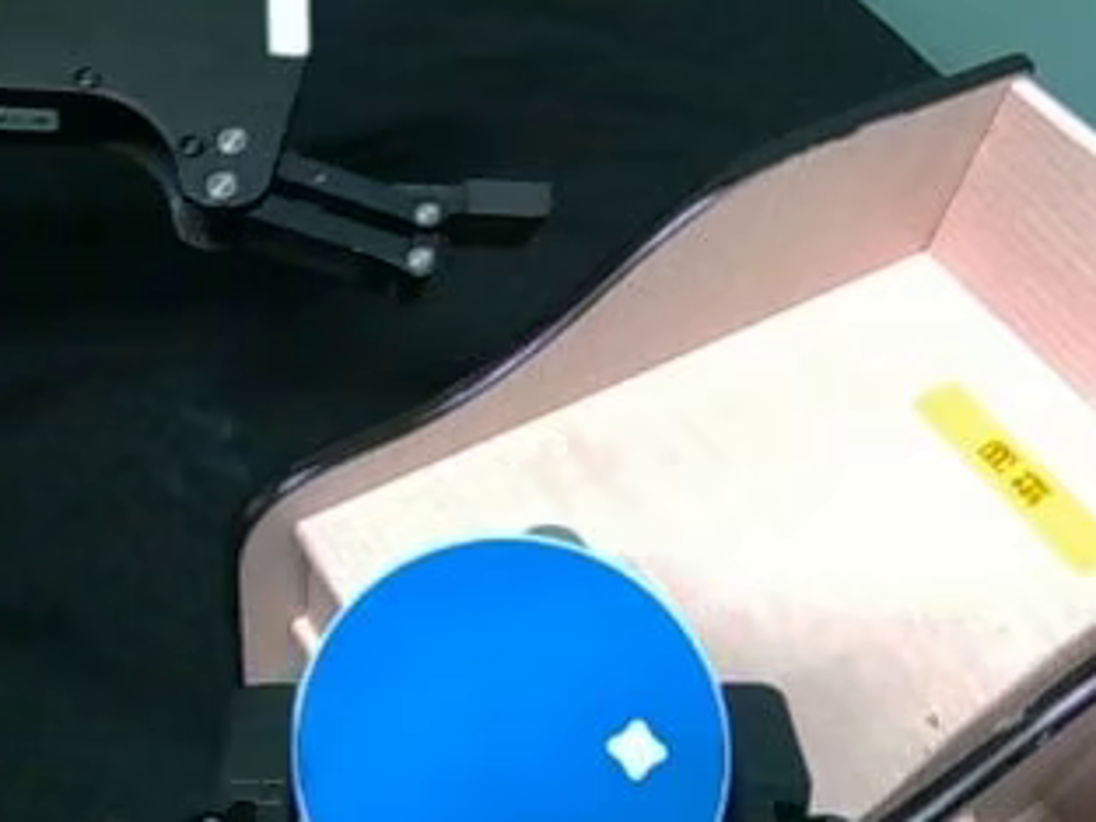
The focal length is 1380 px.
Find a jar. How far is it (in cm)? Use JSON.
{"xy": [516, 750], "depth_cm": 14.6}
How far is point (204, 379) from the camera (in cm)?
39.7
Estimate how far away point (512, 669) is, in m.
0.150
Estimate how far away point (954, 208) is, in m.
0.324
